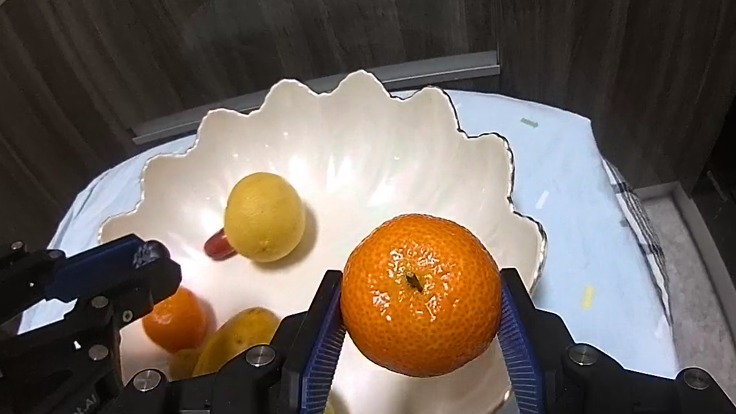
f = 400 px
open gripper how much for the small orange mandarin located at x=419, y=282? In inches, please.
1.7 in.
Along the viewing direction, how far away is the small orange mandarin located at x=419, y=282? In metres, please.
0.095 m.
